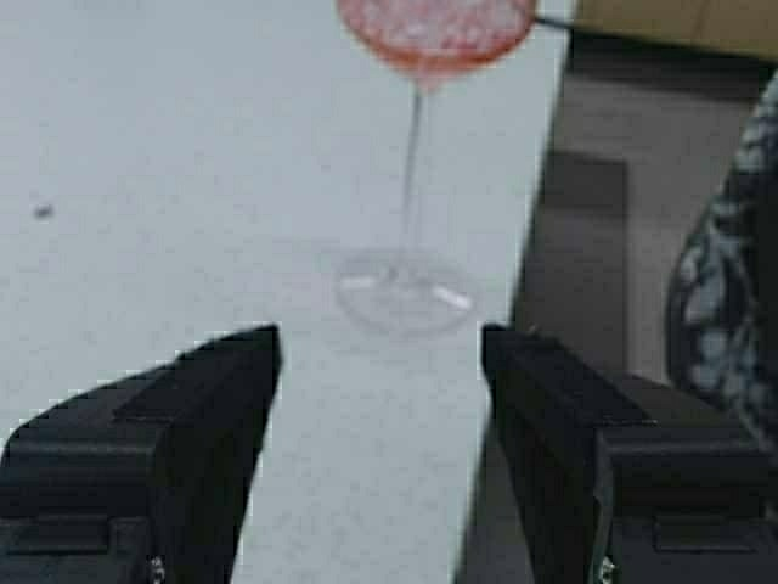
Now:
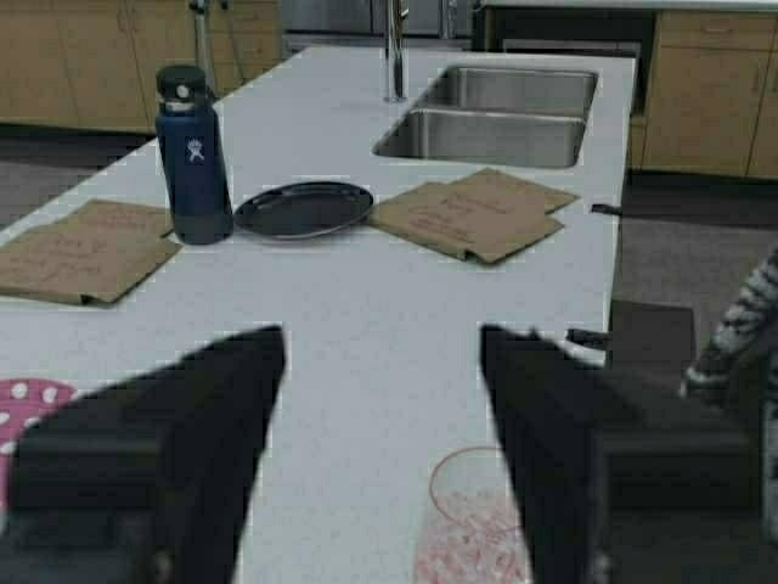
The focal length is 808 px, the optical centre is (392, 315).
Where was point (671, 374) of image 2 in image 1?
[607, 216]
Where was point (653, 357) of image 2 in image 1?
[589, 202]
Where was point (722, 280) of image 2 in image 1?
[662, 139]
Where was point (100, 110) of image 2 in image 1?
out of view
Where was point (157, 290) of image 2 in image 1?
out of view
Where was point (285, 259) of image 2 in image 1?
out of view
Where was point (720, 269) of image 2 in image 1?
[660, 129]
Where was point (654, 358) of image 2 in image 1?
[590, 203]
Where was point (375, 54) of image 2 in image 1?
out of view
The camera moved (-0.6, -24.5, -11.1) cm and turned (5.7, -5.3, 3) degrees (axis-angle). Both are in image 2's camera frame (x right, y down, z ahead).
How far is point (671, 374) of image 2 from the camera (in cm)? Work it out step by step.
Same point in image 1: (607, 216)
Lens distortion: small
With the camera's turn undone = (607, 216) rotated by (-5.7, 5.3, -3) degrees = (684, 282)
Shift in y = 282 - 374 = -92 px
Pixels from centre = 282 - 315 = -33 px
Depth = (focal length × move down - pixels from centre × move ahead) / shift = (808 × (-24.5) - (-33) × (-11.1)) / (-92) = (-19796 - 366.3) / (-92) = -20162.3 / (-92) = 219.2 cm
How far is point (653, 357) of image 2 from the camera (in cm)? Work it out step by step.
Same point in image 1: (589, 202)
Lens distortion: small
With the camera's turn undone = (589, 202) rotated by (-5.7, 5.3, -3) degrees = (664, 269)
Shift in y = 269 - 357 = -88 px
Pixels from centre = 269 - 315 = -46 px
Depth = (focal length × move down - pixels from centre × move ahead) / shift = (808 × (-24.5) - (-46) × (-11.1)) / (-88) = (-19796 - 510.6) / (-88) = -20306.6 / (-88) = 230.8 cm
